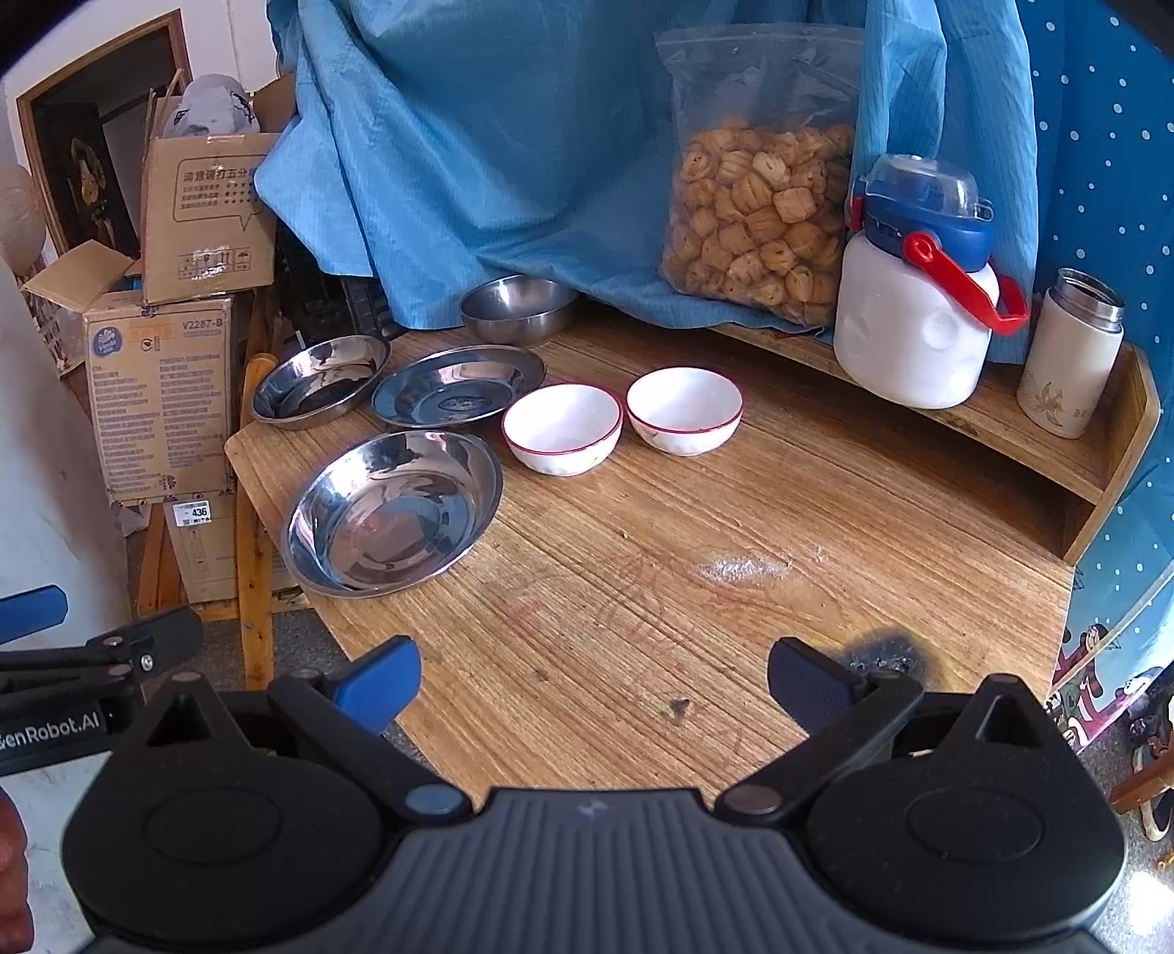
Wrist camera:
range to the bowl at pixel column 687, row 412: 39.5cm.
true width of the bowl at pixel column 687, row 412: 8.2cm.
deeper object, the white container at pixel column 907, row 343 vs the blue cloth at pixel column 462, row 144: The blue cloth.
